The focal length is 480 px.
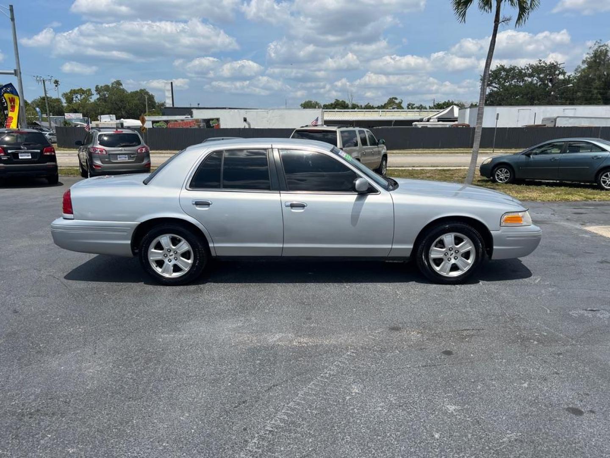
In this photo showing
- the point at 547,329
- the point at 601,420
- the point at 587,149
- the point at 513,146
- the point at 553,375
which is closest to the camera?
the point at 601,420

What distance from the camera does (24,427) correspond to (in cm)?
287

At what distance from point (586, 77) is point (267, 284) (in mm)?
91251

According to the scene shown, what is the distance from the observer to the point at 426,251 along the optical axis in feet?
17.3

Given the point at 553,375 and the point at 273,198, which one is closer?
the point at 553,375

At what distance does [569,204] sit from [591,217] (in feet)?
5.78

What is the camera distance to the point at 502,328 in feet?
14.0

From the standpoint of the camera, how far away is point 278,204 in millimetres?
5145

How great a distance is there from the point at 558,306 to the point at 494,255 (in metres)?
0.85

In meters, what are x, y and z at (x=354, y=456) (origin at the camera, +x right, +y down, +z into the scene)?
(0.27, 1.24, 2.62)

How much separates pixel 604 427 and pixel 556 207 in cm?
891

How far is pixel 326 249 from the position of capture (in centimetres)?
524

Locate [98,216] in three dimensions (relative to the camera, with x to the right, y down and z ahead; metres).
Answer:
(-2.26, -0.14, 5.25)

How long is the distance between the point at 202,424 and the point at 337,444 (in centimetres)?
82

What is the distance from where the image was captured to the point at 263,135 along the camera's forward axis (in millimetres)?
34500

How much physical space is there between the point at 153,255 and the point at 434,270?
10.2 feet

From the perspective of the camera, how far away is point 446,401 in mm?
3133

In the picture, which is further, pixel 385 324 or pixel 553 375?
pixel 385 324

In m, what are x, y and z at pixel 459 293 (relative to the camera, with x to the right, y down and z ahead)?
(1.65, 0.69, 5.14)

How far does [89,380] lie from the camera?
11.1 feet

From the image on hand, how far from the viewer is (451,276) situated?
17.4 ft

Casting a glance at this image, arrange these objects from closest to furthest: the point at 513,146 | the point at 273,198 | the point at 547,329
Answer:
the point at 547,329 < the point at 273,198 < the point at 513,146
